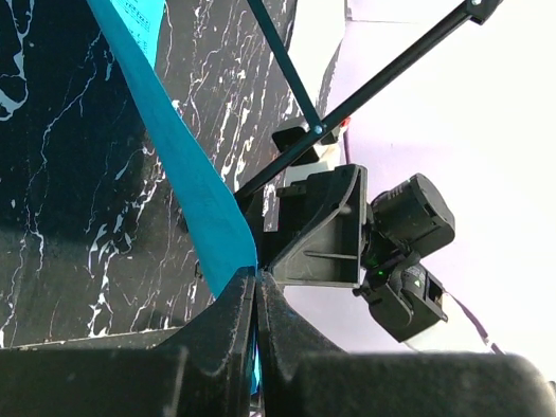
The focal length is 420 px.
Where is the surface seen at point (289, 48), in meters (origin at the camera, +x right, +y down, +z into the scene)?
(0.016, -0.228, 0.603)

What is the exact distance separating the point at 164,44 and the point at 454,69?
782 mm

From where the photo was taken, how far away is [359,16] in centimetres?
99.4

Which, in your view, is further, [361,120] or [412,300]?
[361,120]

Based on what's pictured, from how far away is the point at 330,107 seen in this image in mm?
962

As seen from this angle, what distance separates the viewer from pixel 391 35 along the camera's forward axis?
983 millimetres

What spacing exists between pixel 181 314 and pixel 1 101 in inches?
11.43

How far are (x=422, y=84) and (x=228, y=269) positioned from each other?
2.936 ft

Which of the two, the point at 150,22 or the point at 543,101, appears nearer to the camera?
the point at 150,22

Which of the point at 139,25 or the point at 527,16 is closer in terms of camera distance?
the point at 139,25

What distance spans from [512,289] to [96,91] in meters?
0.793

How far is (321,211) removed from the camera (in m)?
0.333

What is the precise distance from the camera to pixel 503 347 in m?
0.764

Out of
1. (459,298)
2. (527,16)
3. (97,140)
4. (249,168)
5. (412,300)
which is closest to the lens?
(97,140)

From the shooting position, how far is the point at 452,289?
0.810 metres

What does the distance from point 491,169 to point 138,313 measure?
75.7 cm

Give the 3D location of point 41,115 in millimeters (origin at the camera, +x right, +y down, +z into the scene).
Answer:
(-131, -51, 225)

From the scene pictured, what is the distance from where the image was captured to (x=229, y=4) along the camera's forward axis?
414mm

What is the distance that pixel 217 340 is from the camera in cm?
8.1

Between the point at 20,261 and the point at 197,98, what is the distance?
219 millimetres

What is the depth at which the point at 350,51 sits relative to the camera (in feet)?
3.266

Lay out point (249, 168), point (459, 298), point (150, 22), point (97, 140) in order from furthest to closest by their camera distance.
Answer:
point (459, 298)
point (249, 168)
point (150, 22)
point (97, 140)

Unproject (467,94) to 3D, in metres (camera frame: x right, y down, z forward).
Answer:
(0.400, -0.240, 0.903)
